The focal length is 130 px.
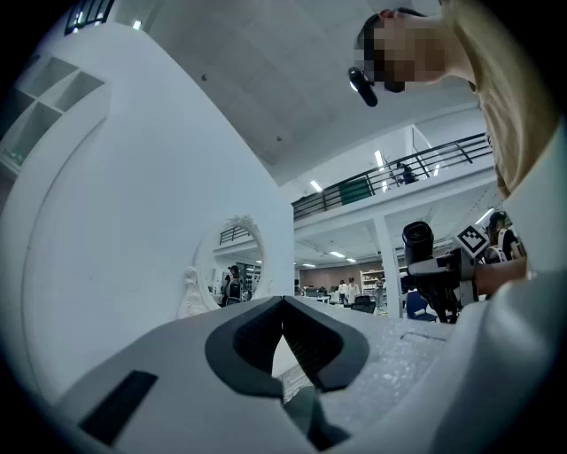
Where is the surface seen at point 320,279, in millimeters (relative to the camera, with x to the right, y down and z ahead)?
(1885, 2684, 6423)

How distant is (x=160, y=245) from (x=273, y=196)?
42.94 inches

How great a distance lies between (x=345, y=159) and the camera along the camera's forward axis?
4111 millimetres

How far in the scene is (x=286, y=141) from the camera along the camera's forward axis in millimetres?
4184

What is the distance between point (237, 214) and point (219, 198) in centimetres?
17.4

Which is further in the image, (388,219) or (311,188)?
(311,188)

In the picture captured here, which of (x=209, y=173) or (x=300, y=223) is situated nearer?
(x=209, y=173)

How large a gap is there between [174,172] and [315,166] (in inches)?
180.22

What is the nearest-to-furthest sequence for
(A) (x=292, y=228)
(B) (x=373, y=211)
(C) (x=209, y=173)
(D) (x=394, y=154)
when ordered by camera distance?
(C) (x=209, y=173), (A) (x=292, y=228), (B) (x=373, y=211), (D) (x=394, y=154)

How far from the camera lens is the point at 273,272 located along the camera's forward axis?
108.4 cm

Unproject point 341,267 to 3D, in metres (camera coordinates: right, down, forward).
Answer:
(3.001, 2.075, 6.419)

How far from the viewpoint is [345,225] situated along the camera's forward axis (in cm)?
293.4

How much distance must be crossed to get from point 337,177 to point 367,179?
1870 millimetres

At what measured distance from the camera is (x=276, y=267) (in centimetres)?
113.8

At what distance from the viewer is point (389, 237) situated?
220.5 cm

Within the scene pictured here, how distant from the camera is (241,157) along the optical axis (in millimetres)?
1155

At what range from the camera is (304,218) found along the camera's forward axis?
3.685 meters
